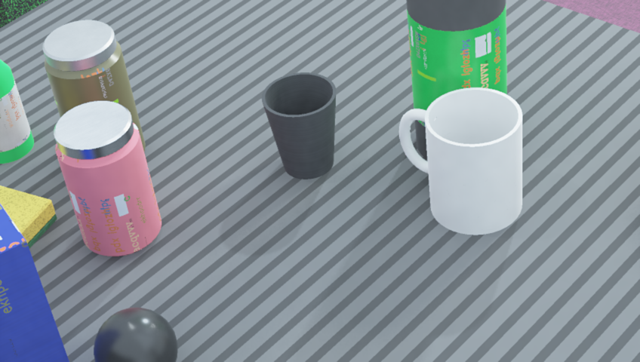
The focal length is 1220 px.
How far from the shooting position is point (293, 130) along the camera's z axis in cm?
112.4

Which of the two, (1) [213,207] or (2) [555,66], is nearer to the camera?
(1) [213,207]

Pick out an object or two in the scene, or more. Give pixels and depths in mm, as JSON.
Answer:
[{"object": "mug", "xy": [471, 172], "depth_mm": 1041}, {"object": "jar", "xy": [107, 178], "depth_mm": 1051}]

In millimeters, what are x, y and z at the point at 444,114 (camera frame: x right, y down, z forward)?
(111, -60, 1092)

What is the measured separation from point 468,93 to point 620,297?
0.223 metres

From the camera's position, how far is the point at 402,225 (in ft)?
3.633

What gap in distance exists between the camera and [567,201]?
110.8 centimetres

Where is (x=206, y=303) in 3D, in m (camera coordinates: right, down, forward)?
(-0.098, 0.106, 1.058)

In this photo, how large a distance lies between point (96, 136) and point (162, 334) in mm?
190

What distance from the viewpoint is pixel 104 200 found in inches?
41.93

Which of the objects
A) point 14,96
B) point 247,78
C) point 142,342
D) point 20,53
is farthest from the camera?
point 20,53

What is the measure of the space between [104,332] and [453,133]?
0.365m

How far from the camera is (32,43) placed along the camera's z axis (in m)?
1.411

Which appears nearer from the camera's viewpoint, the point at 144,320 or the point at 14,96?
the point at 144,320

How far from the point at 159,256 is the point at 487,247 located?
294 millimetres

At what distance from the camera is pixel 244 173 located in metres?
1.188

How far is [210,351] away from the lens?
3.329 feet

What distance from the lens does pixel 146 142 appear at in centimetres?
124.3
